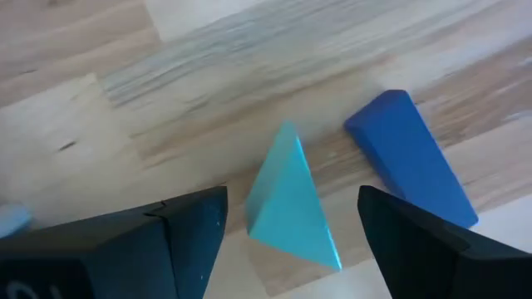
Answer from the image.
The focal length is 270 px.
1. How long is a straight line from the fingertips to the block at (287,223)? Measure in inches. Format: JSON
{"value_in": 0.5}
